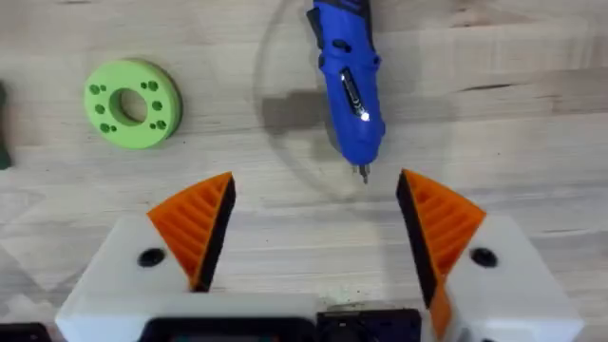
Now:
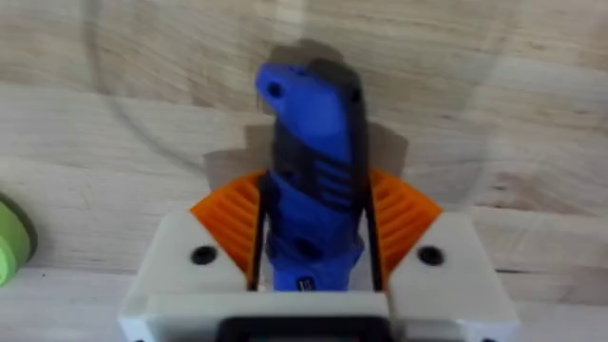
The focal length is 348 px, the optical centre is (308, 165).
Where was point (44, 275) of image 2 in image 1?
[184, 141]
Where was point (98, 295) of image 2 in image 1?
[217, 157]
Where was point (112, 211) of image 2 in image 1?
[226, 77]
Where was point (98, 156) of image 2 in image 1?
[218, 35]
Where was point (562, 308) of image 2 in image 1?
[559, 119]
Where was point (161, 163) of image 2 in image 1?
[252, 34]
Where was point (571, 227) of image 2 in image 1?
[527, 34]
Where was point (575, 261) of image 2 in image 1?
[546, 66]
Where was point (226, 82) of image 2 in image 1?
out of view
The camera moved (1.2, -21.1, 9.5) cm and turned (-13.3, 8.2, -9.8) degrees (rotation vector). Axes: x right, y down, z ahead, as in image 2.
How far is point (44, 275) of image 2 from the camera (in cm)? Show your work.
In image 1: (184, 141)
Lens distortion: small
With the camera's turn undone = (184, 141) rotated by (13.3, -8.2, 9.8) degrees = (130, 24)
Shift in y = 24 − 275 = -251 px
Pixels from centre = 24 − 165 = -141 px
Depth = (focal length × move down − pixels from centre × move ahead) ÷ shift = (348 × (-21.1) − (-141) × 9.5) ÷ (-251) = (-7342.8 − (-1339.5)) ÷ (-251) = -6003.3 ÷ (-251) = 23.9 cm
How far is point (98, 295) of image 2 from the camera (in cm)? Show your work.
In image 1: (217, 157)
Lens distortion: small
With the camera's turn undone = (217, 157) rotated by (13.3, -8.2, 9.8) degrees = (167, 50)
Shift in y = 50 − 295 = -245 px
Pixels from centre = 50 − 165 = -115 px
Depth = (focal length × move down − pixels from centre × move ahead) ÷ shift = (348 × (-21.1) − (-115) × 9.5) ÷ (-245) = (-7342.8 − (-1092.5)) ÷ (-245) = -6250.3 ÷ (-245) = 25.5 cm
